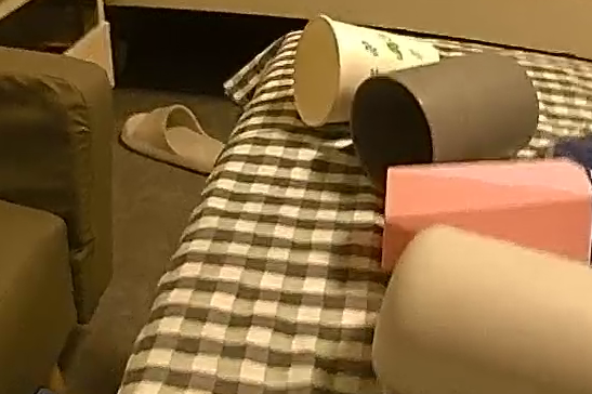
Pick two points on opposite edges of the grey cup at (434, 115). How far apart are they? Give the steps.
Real span ≈ 11.5 cm
Edge pixels: (351, 133), (536, 95)
Span in the image = √((536 − 351)² + (133 − 95)²) = 189 px
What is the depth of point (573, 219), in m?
0.28
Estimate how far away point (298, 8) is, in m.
1.30
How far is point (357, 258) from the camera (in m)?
0.33
